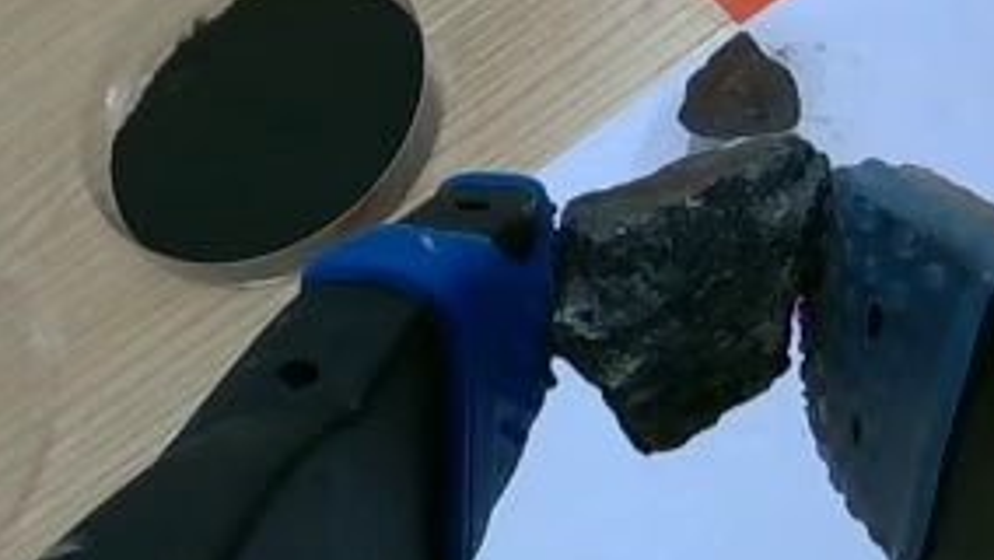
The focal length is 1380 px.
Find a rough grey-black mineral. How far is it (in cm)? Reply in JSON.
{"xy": [680, 264], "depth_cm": 13.1}
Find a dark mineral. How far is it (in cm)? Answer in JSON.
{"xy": [743, 96], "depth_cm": 29.2}
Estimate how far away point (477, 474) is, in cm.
12.5
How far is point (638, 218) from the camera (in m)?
0.130
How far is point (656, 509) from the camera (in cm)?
27.4
